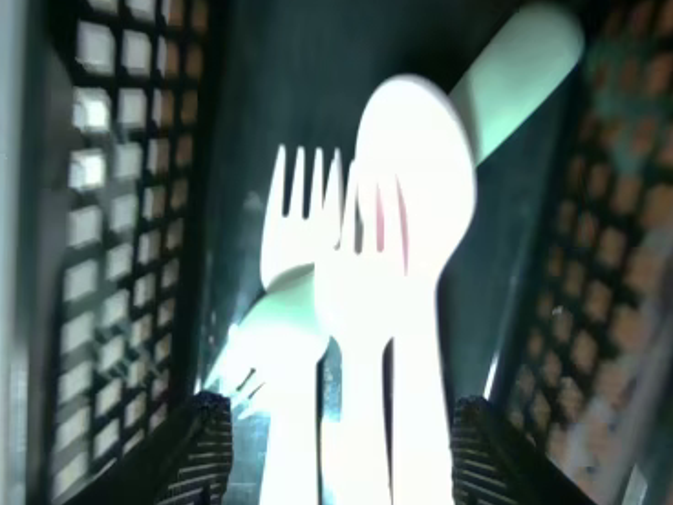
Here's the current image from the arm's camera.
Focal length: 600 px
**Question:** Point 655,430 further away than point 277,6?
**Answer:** no

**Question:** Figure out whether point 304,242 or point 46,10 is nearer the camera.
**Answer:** point 46,10

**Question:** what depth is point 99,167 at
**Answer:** 12.4cm

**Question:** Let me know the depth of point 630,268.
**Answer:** 11.9cm

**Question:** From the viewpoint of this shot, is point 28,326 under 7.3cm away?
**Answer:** no

